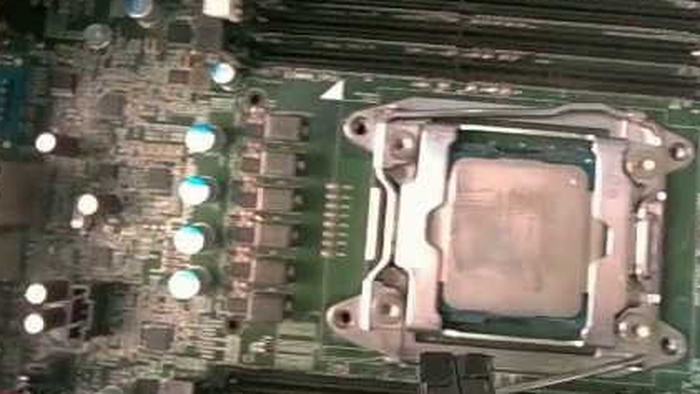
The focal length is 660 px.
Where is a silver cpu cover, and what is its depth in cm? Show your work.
Pixel: (408, 221)
Opposite edges: (367, 227), (661, 237)
Size in pixels = sqrt((661 - 367)^2 + (237 - 227)^2) = 294 px
Actual size ≈ 8.3 cm
Distance from the camera = focal length * actual size / size in pixels = 660 * 8.3 / 294 = 18.6 cm
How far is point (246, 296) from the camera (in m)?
0.191
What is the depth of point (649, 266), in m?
0.185
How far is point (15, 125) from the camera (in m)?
0.194
